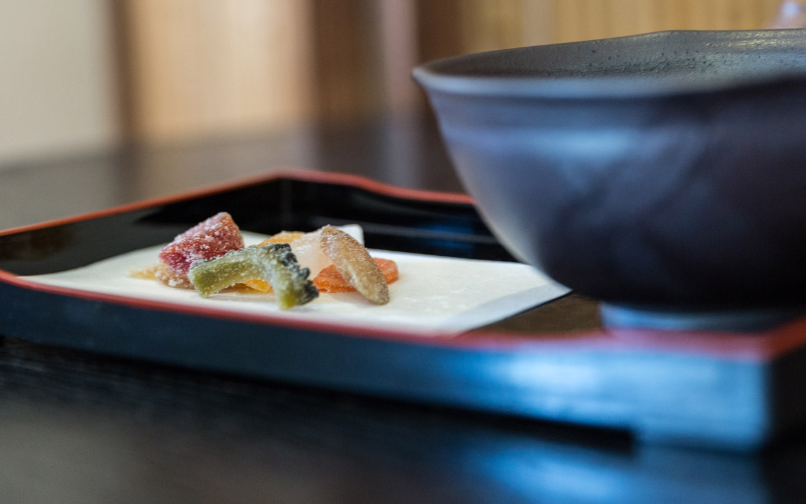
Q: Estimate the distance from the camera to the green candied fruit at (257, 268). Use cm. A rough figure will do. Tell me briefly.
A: Approximately 38cm.
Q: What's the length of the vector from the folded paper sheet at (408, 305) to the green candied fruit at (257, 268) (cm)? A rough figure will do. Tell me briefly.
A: Around 4cm, point to point.
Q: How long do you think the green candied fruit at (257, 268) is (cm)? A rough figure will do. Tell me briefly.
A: Around 3cm, longest side.
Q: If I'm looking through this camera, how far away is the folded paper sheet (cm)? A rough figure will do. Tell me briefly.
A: The folded paper sheet sits about 39cm away.
